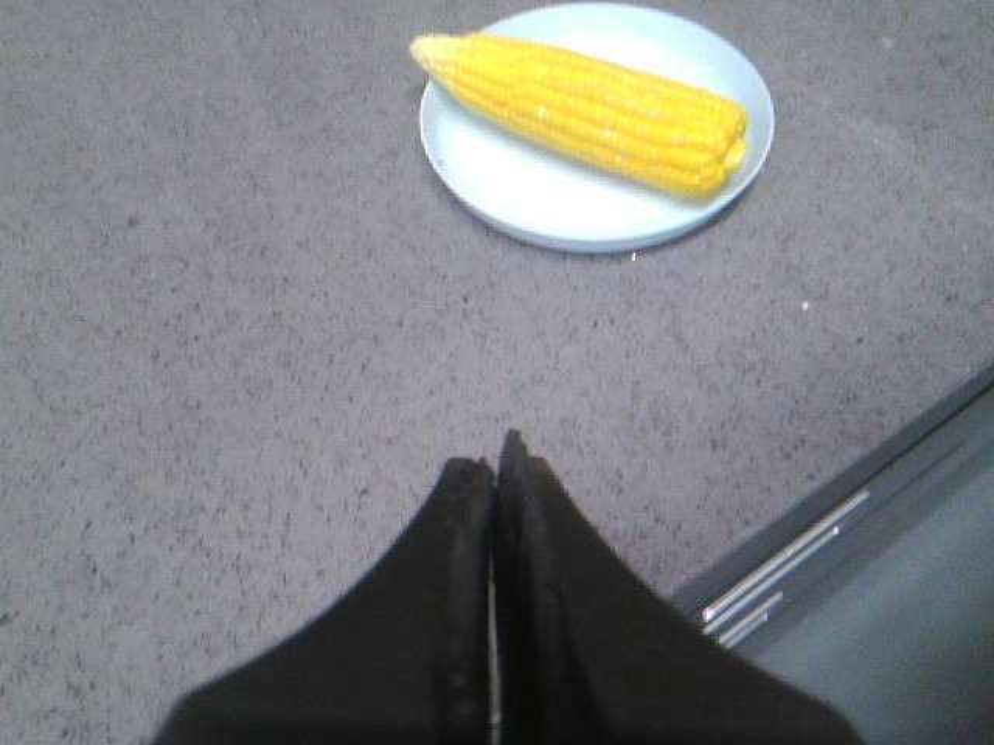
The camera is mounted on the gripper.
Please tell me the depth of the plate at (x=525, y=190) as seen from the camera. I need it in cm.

Approx. 39.1 cm

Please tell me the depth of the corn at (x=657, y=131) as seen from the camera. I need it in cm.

Approx. 35.6 cm

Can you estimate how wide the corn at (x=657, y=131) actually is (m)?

Approx. 0.047 m

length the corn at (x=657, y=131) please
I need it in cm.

Approx. 18.0 cm

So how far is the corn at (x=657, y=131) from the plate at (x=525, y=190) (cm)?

Approx. 7.2 cm

